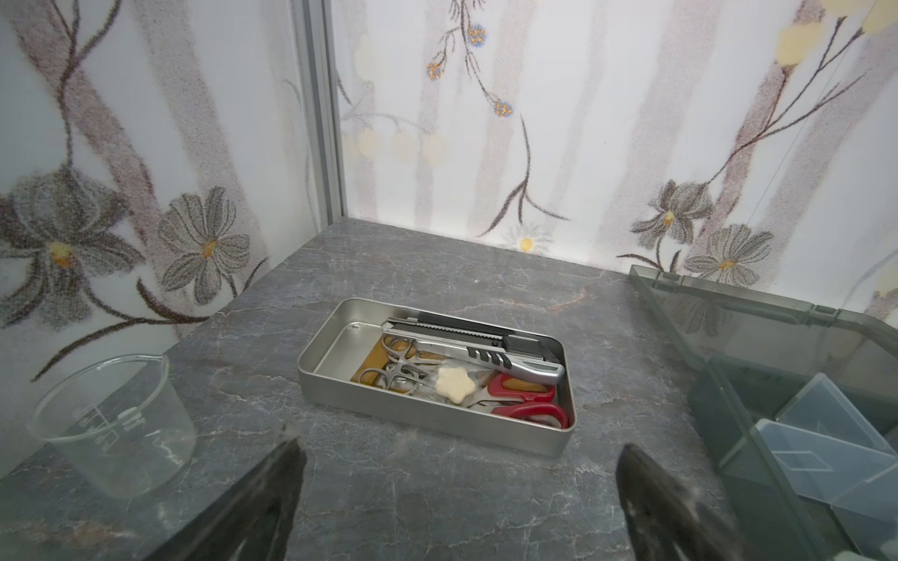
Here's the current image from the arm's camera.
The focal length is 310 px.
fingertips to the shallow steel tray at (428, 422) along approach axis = 0.088m
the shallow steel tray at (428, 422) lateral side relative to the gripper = left
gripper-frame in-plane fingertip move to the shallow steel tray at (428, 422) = 0.020m left / 0.092m down
